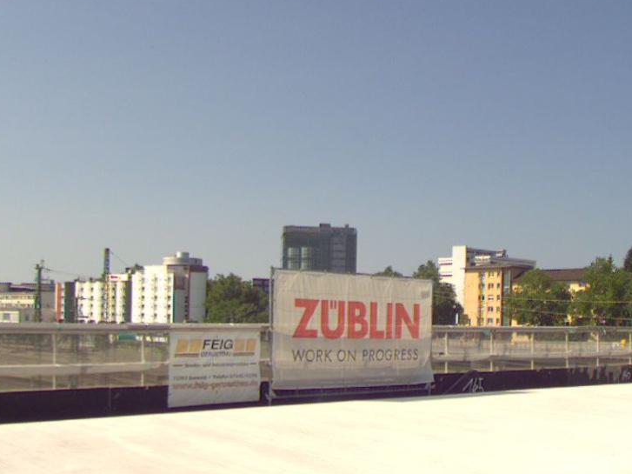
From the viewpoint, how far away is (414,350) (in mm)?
14174

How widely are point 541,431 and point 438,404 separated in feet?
7.68

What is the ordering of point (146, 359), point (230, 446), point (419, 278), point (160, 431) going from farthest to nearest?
point (419, 278) > point (146, 359) > point (160, 431) > point (230, 446)

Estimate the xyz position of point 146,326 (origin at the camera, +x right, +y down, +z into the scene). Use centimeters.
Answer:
(-221, 113, 1122)

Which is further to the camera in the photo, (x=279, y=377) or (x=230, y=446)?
(x=279, y=377)

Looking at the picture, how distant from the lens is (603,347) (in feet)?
59.0

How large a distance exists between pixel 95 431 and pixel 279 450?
2.10m

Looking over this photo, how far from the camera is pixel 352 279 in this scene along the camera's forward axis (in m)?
13.4

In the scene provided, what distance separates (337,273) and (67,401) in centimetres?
459

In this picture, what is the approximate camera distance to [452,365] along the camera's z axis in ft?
49.1

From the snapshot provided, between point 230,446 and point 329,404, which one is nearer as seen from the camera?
point 230,446

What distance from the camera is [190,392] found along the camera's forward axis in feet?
37.9

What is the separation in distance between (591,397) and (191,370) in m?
6.51

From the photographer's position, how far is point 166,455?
756 centimetres

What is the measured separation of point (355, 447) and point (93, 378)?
3.96m

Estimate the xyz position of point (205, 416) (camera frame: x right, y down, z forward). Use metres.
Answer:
(-1.32, 2.06, 10.20)

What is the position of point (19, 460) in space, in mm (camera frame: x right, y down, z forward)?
(-2504, 1813, 7192)

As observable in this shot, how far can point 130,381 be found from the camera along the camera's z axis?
11.0 meters

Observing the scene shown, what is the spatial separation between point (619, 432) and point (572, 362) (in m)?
7.72

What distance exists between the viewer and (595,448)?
28.4 feet

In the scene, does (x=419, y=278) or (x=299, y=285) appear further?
(x=419, y=278)

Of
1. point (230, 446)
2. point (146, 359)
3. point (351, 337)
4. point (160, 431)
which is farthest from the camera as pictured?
point (351, 337)

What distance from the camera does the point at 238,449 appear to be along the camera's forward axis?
7973 mm
